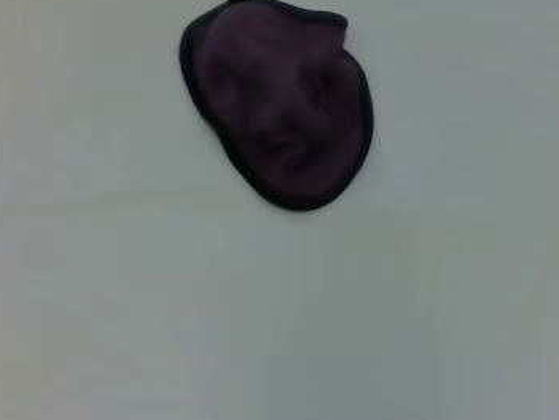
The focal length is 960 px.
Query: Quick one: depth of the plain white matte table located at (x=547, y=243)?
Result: 574 mm
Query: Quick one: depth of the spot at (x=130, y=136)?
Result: 590 mm
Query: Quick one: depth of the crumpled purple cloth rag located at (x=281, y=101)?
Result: 585 mm
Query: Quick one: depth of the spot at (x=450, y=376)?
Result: 520 mm
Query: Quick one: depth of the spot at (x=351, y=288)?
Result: 545 mm
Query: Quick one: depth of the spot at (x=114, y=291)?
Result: 531 mm
